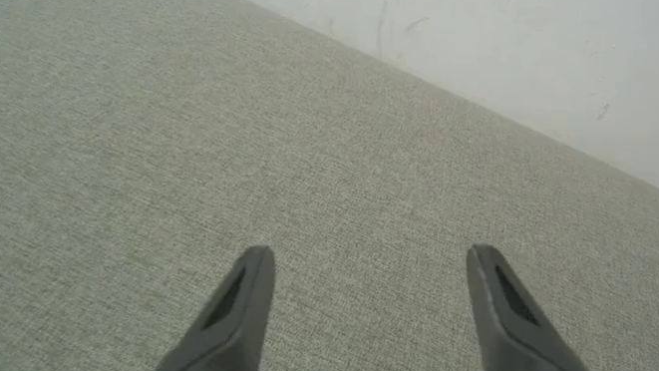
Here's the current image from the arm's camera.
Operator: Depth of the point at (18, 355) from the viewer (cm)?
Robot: 17.8 centimetres or so.
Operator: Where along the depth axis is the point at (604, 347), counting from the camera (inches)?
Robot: 8.7 inches or so.
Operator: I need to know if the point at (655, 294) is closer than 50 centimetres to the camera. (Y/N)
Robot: Y
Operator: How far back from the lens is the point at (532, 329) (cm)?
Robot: The point at (532, 329) sits about 7.6 centimetres away.
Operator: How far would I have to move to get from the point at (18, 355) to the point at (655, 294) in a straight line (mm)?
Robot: roughly 300 millimetres
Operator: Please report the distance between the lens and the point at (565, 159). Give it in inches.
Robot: I'd estimate 14.7 inches.
